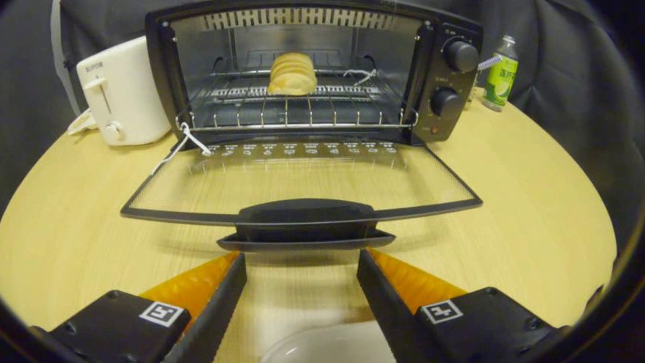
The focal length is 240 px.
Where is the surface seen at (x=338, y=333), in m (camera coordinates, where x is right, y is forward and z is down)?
(0.013, 0.123, 0.111)

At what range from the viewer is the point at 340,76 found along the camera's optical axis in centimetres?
34.6

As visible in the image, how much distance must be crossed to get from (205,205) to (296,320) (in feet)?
0.45

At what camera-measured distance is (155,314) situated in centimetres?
5.9

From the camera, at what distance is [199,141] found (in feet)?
0.74

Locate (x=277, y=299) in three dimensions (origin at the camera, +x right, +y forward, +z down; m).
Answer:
(-0.029, 0.143, 0.092)

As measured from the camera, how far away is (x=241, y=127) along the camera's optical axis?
23.4 centimetres

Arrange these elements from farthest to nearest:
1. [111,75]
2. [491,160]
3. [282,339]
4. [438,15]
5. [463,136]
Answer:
1. [463,136]
2. [491,160]
3. [111,75]
4. [438,15]
5. [282,339]

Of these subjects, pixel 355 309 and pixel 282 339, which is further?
pixel 355 309

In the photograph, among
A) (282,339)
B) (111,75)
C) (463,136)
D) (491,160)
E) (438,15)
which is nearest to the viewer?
(282,339)

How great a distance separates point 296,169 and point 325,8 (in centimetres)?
18.1

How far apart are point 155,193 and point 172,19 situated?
193 mm

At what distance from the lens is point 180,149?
22.2cm

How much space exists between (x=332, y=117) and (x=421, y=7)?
0.16 meters

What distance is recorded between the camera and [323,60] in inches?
13.87

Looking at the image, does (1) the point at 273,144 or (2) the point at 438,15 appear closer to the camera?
(2) the point at 438,15

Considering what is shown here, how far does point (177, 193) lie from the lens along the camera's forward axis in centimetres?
20.7

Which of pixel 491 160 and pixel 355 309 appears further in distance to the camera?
pixel 491 160

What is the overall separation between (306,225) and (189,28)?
217mm

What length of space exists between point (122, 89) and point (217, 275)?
0.26 metres

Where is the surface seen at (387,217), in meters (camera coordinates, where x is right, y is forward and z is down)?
(0.040, 0.144, 0.026)

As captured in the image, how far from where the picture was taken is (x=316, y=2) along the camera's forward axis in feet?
0.44

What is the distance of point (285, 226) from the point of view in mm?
135
